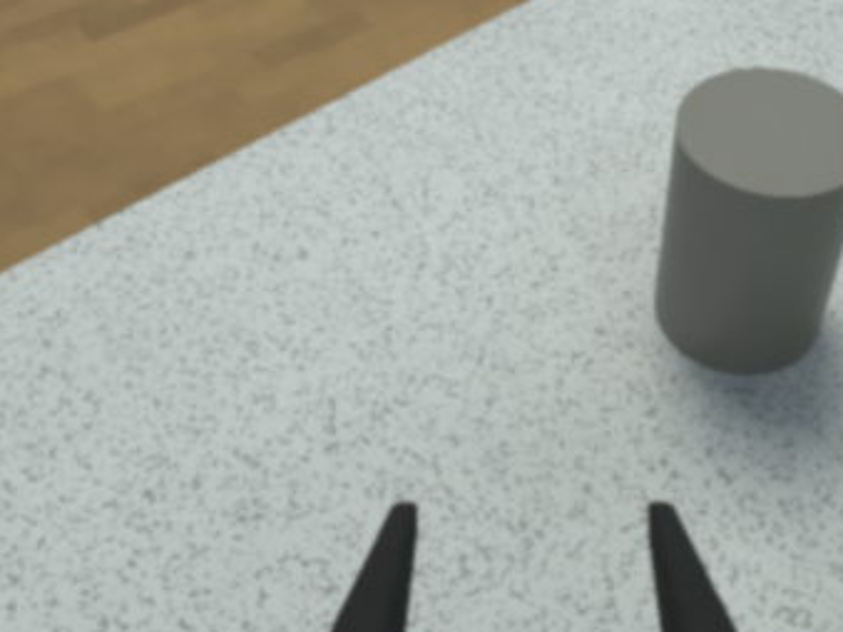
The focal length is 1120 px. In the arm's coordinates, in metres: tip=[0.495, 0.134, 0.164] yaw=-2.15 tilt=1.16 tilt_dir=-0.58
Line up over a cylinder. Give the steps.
Cylinder: at (757, 217)
Going straight down, the gripper lands: below the image
Error right in the image ≈ 0.044 m
Error up in the image ≈ 0.088 m
Image right, in the arm's axes = (cos(yaw), sin(yaw)) = (cos(-2.15), sin(-2.15)) = (-0.547, -0.837)
Image up, in the arm's axes = (-sin(yaw), cos(yaw)) = (0.837, -0.547)
Move = error right · image right + error up · image up = 0.044 · (-0.547, -0.837) + 0.088 · (0.837, -0.547) = (0.050, -0.085) m
New position = tip + move = (0.495, 0.134) + (0.050, -0.085) = (0.545, 0.049) m
Distance to move = √(0.050² + (-0.085)²) = 0.099 m
Lined up already (within 0.02 m)? 0.099 ≥ 0.02, so no
